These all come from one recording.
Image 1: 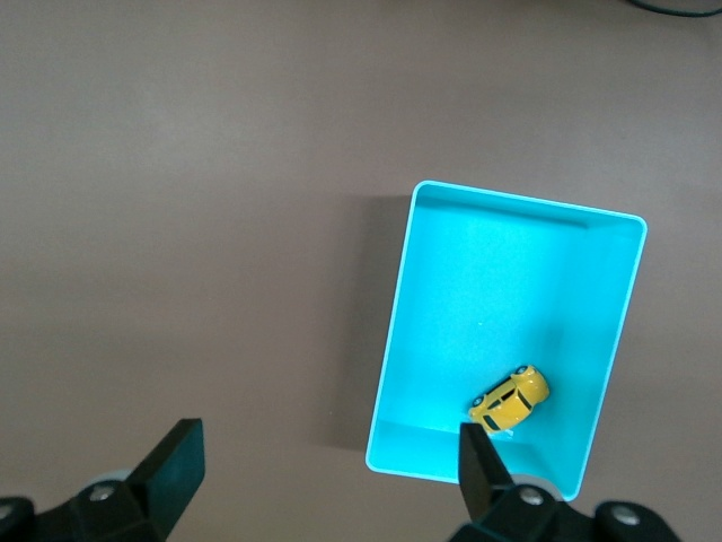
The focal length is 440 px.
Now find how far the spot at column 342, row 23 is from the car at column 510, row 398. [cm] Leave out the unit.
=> 49.7
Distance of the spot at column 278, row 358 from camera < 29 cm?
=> no
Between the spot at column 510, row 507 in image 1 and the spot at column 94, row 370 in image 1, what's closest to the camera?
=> spot at column 510, row 507 in image 1
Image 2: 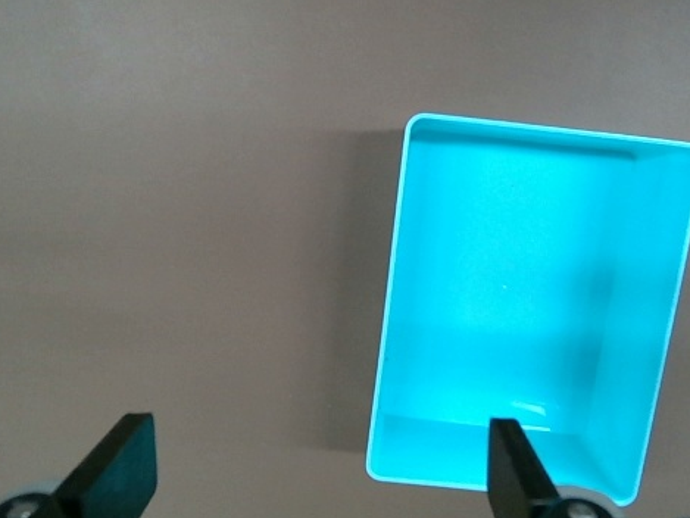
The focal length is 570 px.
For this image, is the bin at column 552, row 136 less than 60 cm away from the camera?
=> yes
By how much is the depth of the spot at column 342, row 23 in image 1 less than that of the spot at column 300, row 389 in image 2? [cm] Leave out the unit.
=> 8.6
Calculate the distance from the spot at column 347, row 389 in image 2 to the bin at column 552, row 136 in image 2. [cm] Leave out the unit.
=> 32.3
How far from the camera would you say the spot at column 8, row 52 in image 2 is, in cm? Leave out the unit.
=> 55.3
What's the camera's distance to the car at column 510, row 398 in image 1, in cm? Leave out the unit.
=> 53.3
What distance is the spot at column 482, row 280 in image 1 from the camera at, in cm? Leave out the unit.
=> 55.2
